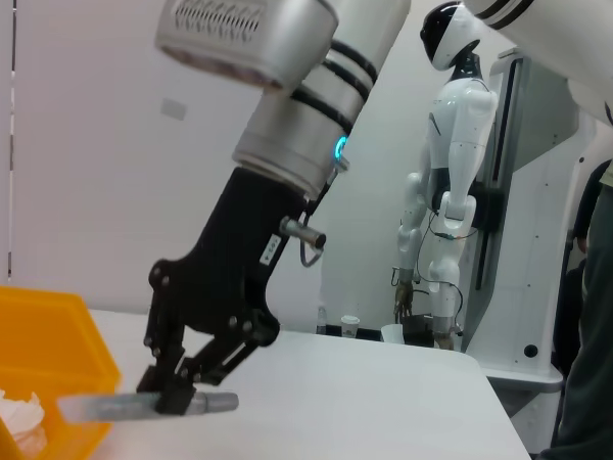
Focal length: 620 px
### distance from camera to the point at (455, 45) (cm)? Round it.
196

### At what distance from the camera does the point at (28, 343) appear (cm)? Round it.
46

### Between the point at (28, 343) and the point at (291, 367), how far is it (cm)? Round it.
29

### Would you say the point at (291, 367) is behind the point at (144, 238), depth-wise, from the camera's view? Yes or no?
no

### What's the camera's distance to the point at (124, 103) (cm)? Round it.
77

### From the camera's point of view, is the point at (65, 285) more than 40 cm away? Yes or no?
yes

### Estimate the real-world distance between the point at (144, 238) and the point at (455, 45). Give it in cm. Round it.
147

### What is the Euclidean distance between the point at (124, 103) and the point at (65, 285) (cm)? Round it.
25

